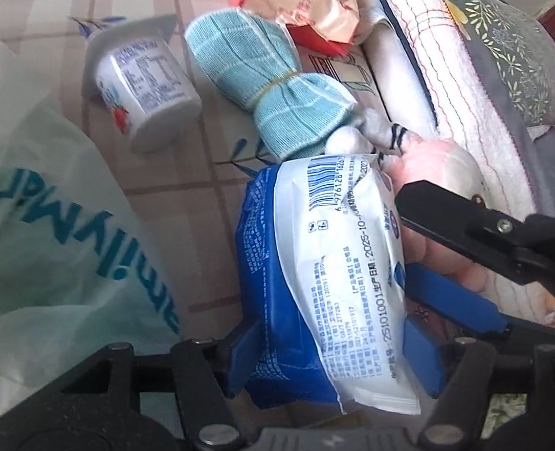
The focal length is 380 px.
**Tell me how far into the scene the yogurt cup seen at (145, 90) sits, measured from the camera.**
18.7 cm

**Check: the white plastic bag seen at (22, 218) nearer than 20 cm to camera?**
yes

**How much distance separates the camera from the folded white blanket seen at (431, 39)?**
32.6 cm

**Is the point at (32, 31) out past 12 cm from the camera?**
yes

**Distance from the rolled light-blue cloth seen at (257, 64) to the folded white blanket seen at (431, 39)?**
19.1 cm

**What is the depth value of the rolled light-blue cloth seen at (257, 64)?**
25.8 cm

